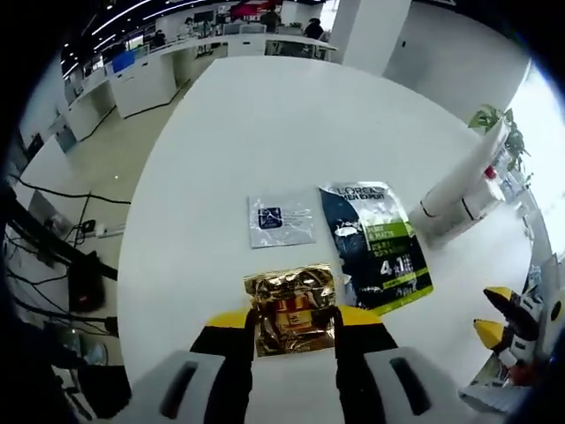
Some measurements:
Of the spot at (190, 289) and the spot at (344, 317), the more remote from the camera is the spot at (190, 289).
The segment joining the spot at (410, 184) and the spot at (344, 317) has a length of 25.6 centimeters.
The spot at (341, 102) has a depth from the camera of 35.6 centimeters.
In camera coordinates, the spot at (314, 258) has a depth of 17.4 centimeters.
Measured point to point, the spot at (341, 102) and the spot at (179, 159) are 36.2 centimeters apart.
